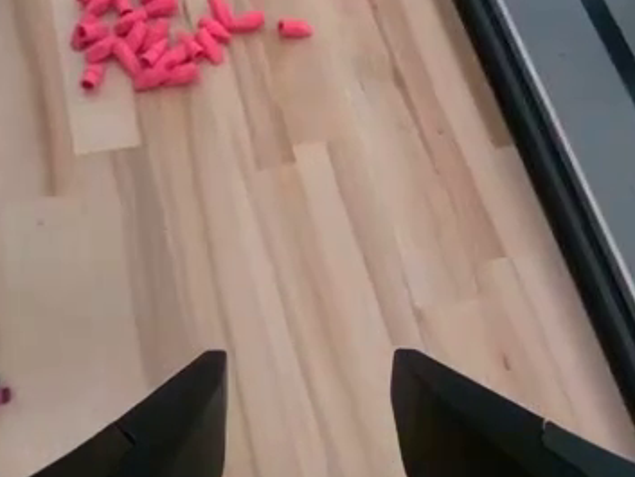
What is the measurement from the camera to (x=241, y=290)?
0.345 meters

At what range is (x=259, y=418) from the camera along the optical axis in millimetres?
318

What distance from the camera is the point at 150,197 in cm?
35.7

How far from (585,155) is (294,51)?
4.266 ft

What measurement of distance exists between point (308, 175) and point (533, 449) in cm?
32.3

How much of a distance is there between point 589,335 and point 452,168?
137 millimetres

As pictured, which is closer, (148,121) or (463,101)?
(148,121)

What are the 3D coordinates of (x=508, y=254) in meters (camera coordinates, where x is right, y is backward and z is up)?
(0.122, -0.390, -0.011)

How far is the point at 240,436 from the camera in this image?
1.023 feet

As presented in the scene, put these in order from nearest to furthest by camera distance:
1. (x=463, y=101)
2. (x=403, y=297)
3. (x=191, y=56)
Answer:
1. (x=403, y=297)
2. (x=191, y=56)
3. (x=463, y=101)

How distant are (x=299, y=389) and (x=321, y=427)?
0.024 metres

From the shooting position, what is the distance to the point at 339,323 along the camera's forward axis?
349 millimetres

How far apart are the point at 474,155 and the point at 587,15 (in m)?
1.562

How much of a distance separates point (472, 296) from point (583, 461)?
1.028 feet

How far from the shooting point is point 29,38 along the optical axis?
385 millimetres

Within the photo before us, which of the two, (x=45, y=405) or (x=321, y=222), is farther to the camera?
(x=321, y=222)

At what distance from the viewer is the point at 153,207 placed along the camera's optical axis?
0.354 metres

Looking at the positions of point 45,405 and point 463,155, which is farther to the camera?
point 463,155

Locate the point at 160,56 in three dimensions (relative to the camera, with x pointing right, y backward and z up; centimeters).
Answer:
(-10.5, -38.8, 12.1)

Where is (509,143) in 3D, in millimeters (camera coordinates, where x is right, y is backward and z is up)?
(133, -426, 66)

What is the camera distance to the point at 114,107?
377 mm

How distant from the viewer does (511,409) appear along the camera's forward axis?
0.267 feet

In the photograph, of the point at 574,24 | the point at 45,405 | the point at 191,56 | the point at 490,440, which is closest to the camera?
the point at 490,440
